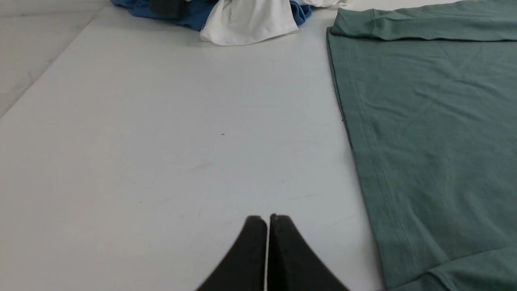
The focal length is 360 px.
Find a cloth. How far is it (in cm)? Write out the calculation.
Location: (246, 21)
Edge pixels: (206, 23), (295, 23)
Size in pixels = 295 − 206 = 89 px
True size ≈ 13.0 cm
Distance = focal length × true size ÷ size in pixels = 360 × 13.0 ÷ 89 = 52.6 cm
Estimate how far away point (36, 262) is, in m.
0.274
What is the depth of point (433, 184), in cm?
30.1
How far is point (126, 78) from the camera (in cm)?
48.3
